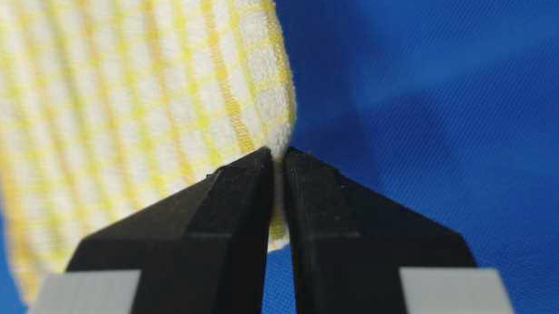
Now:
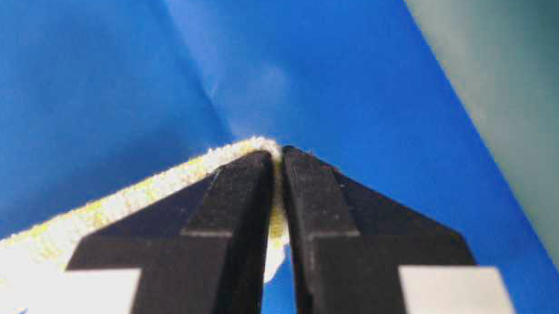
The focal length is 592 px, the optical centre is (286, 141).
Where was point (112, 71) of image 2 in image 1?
out of view
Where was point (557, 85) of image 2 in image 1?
out of view
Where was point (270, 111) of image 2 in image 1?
out of view
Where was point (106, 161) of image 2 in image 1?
out of view
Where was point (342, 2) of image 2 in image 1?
out of view
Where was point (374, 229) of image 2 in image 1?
on the gripper
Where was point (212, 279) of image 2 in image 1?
on the gripper
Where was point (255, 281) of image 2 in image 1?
on the gripper
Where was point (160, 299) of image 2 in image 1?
on the gripper
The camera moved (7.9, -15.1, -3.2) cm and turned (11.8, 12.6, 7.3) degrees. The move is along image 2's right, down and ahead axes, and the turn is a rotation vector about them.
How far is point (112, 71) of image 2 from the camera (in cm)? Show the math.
Same point in image 1: out of view, so can't triangulate
Depth by eye: about 29.4 cm
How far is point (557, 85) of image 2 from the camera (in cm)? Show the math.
Same point in image 1: out of view, so can't triangulate
Depth by eye: about 27.3 cm
